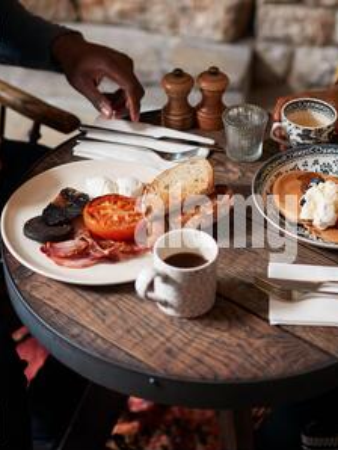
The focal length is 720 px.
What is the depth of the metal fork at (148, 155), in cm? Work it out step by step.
Endpoints: (74, 147), (204, 157)
Real size ≈ 25.9 cm
Size in pixels = √((204 - 74)² + (157 - 147)²) = 130 px
Distance = focal length · real size / size in pixels = 720 · 25.9 / 130 = 143.4 cm
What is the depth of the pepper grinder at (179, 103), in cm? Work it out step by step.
Endpoints: (178, 68), (178, 129)
Real size ≈ 12.8 cm
Size in pixels = 129 - 68 = 61 px
Distance = focal length · real size / size in pixels = 720 · 12.8 / 61 = 151.1 cm
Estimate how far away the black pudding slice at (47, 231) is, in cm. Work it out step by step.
Endpoints: (24, 224), (71, 236)
Real size ≈ 8.3 cm
Size in pixels = √((71 - 24)² + (236 - 224)²) = 49 px
Distance = focal length · real size / size in pixels = 720 · 8.3 / 49 = 122.0 cm
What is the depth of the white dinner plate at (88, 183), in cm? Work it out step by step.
Endpoints: (13, 257), (148, 257)
Real size ≈ 23.9 cm
Size in pixels = 148 - 13 = 135 px
Distance = focal length · real size / size in pixels = 720 · 23.9 / 135 = 127.5 cm
